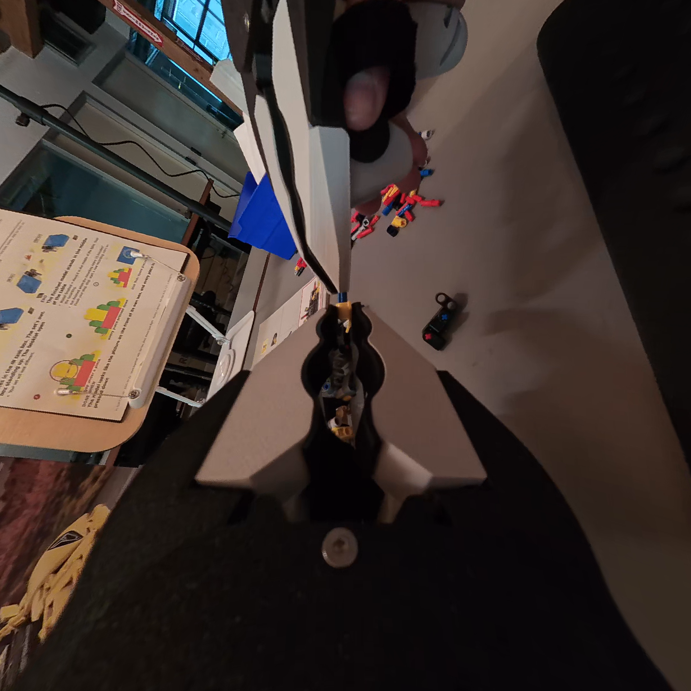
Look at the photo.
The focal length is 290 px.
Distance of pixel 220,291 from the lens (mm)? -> approximately 3901 mm
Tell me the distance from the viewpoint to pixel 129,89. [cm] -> approximately 408.5 cm
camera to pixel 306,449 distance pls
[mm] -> approximately 71 mm
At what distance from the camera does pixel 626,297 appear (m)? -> approximately 0.120 m
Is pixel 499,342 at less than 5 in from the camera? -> no
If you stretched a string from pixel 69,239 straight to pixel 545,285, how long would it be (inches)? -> approximately 24.6 in
